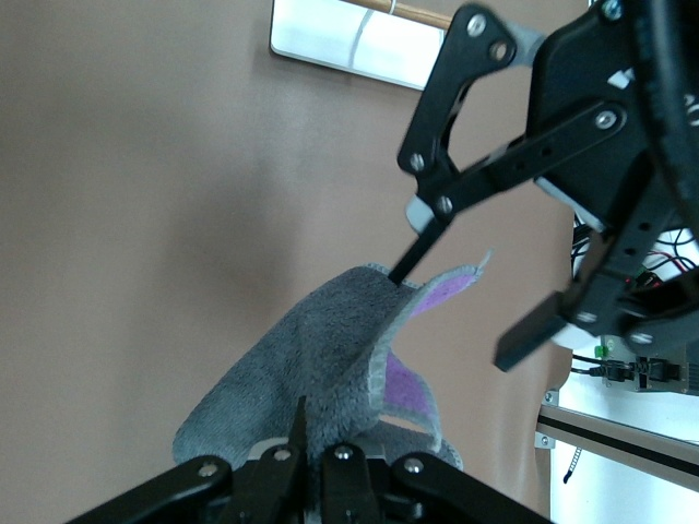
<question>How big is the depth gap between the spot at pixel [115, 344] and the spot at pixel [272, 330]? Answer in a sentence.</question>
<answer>Taking the spot at pixel [272, 330] as the reference, the spot at pixel [115, 344] is farther away by 0.225 m.</answer>
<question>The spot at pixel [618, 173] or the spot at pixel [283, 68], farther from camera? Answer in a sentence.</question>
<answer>Out of the spot at pixel [618, 173] and the spot at pixel [283, 68], the one further from the camera is the spot at pixel [283, 68].</answer>
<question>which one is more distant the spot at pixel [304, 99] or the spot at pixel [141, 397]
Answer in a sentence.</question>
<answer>Of the pair the spot at pixel [304, 99] and the spot at pixel [141, 397], the one farther out is the spot at pixel [304, 99].</answer>
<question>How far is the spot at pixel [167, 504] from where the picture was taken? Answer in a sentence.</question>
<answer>The estimated depth of the spot at pixel [167, 504] from the camera is 0.096 m.</answer>
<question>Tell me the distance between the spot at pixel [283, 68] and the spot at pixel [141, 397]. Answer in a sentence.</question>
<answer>The real-world distance between the spot at pixel [283, 68] and the spot at pixel [141, 397] is approximately 0.420 m.</answer>
